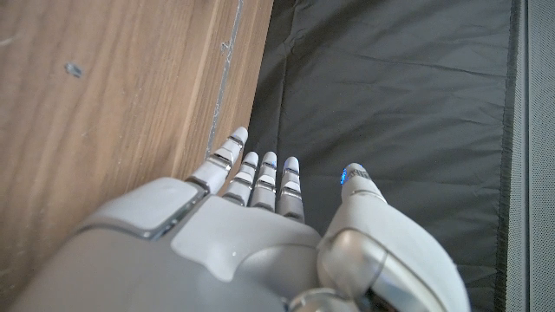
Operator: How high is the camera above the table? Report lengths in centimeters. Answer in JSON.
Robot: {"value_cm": 11.8}
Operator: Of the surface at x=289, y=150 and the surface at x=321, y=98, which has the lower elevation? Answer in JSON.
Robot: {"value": "surface at x=289, y=150"}
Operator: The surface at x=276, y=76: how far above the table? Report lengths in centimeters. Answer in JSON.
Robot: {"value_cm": 5.4}
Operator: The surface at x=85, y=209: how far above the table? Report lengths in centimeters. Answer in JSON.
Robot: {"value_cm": 0.0}
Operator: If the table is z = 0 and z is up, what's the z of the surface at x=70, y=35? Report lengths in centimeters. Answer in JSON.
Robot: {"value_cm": 0.0}
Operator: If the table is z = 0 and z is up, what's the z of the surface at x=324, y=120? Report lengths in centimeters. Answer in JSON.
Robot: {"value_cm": 22.6}
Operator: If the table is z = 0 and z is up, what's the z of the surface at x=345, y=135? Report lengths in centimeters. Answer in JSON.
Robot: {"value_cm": 30.1}
